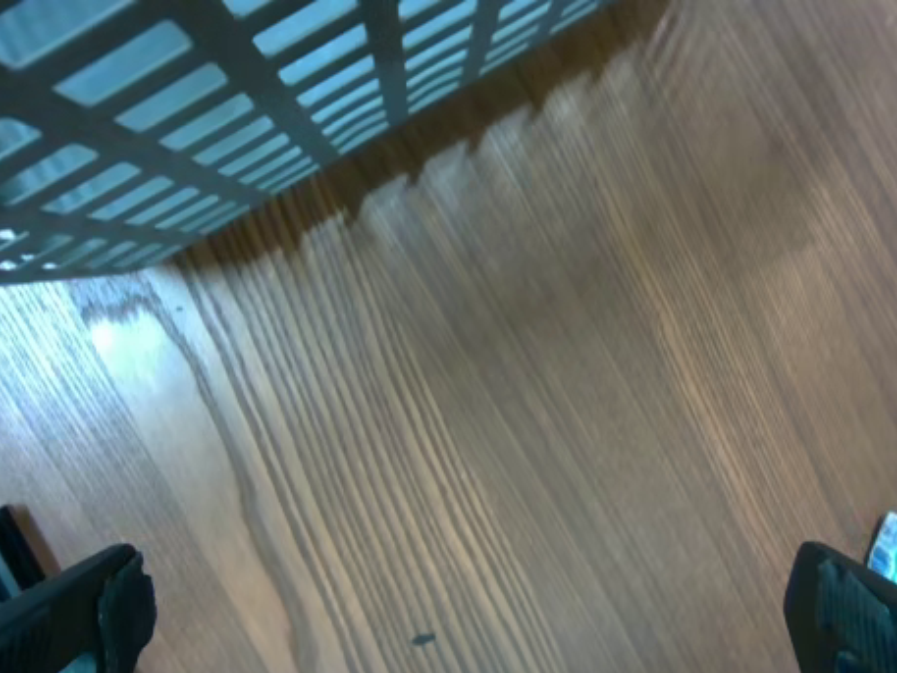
The fingertips would come level with the light grey slatted basket located at (x=73, y=128) after a forward move of seven centimetres.
The lateral move that lines the hand up with the light grey slatted basket located at (x=73, y=128) is nine centimetres to the left.
Viewed through the wrist-mounted camera, the light grey slatted basket located at (x=73, y=128) is displaced vertically from the gripper's boresight by six centimetres up.
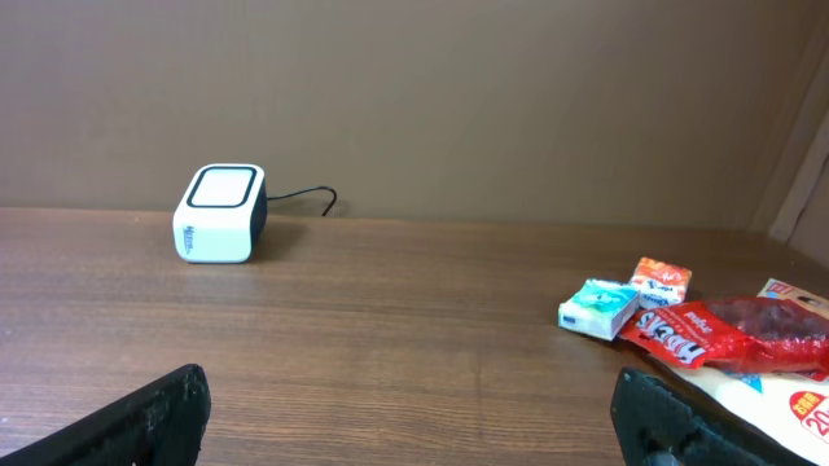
The fingertips would come level with the red bag located at (x=744, y=334) after a forward move of nineteen centimetres.
The lateral move that lines the hand up with the red bag located at (x=744, y=334) is twenty-six centimetres to the right.
